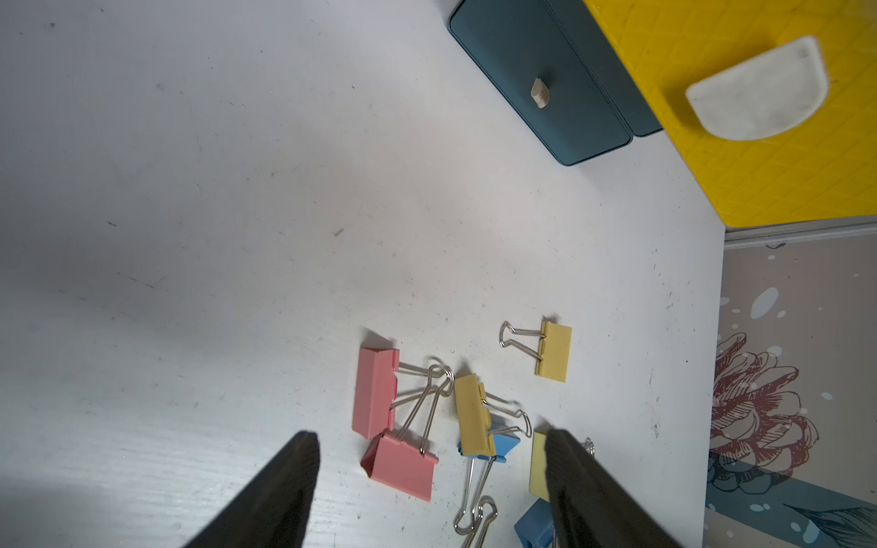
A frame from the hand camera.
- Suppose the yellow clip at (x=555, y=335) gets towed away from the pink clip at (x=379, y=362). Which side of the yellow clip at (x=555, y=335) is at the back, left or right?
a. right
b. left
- b.
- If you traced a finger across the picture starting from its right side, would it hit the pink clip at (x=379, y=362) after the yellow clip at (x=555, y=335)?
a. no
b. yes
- b.
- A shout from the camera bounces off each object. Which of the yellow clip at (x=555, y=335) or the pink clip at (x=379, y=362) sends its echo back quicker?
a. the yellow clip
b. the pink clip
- b.
